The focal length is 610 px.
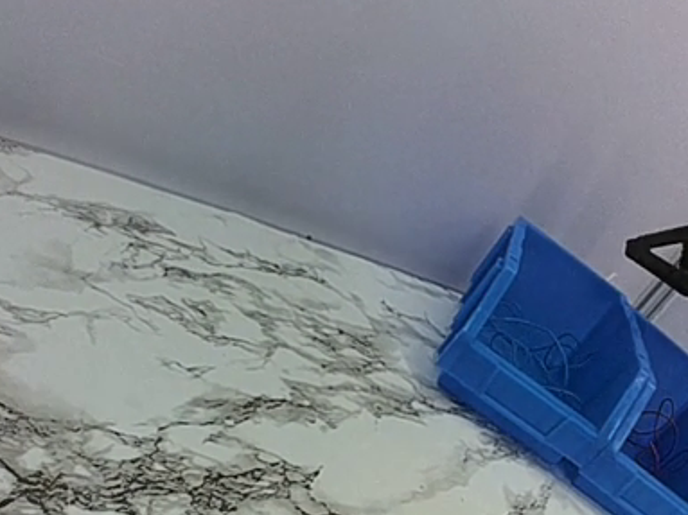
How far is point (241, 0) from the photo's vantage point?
46.6 cm

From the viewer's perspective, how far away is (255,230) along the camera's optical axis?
54.4 cm

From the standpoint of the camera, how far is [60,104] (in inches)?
18.48

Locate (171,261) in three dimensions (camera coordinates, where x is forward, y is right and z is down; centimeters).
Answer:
(43.3, -12.6, 0.2)

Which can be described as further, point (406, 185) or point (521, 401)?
point (406, 185)

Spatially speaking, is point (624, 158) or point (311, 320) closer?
point (311, 320)

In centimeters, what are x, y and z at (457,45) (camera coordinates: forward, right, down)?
(54.0, 10.5, -20.0)

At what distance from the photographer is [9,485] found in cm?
22.5

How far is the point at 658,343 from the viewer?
2.011 ft

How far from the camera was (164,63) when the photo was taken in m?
0.479

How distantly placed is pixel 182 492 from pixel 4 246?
196mm

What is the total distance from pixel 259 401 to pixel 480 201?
386 mm

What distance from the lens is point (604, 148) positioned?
25.98 inches

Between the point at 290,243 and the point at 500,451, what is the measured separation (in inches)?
10.34

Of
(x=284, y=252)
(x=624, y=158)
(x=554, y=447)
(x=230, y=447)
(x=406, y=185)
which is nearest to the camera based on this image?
(x=230, y=447)

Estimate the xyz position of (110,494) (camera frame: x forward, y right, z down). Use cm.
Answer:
(25.2, -10.9, 10.8)

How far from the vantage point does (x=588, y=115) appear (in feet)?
2.054

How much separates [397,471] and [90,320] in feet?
0.708

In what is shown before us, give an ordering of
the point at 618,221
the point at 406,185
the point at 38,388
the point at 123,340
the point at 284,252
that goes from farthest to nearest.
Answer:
the point at 618,221 > the point at 406,185 > the point at 284,252 > the point at 123,340 > the point at 38,388

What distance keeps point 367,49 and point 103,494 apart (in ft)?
1.382

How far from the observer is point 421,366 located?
1.638 feet

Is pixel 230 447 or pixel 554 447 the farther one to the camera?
pixel 554 447

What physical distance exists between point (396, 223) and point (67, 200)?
0.344m
